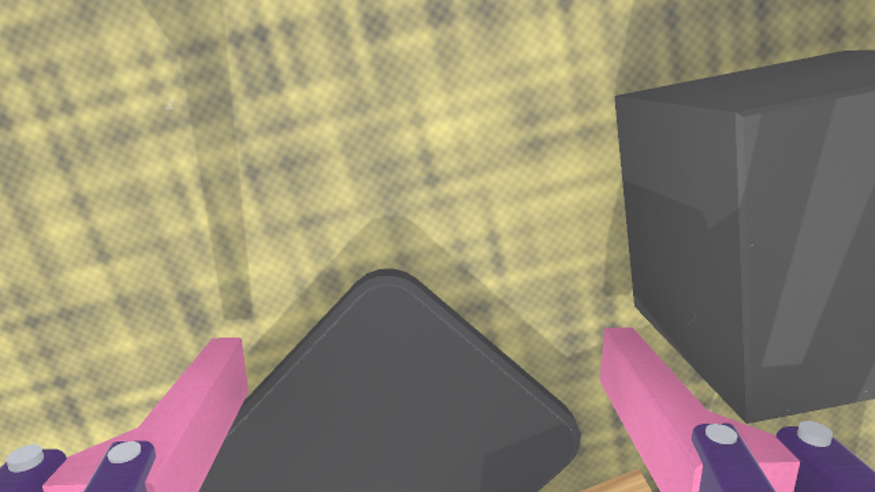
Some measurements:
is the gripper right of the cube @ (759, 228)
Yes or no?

no

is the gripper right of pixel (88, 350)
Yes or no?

yes

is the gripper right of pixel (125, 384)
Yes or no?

yes

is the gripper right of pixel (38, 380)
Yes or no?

yes

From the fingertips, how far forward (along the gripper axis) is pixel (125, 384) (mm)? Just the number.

8

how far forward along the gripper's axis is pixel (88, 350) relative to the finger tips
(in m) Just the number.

0.008

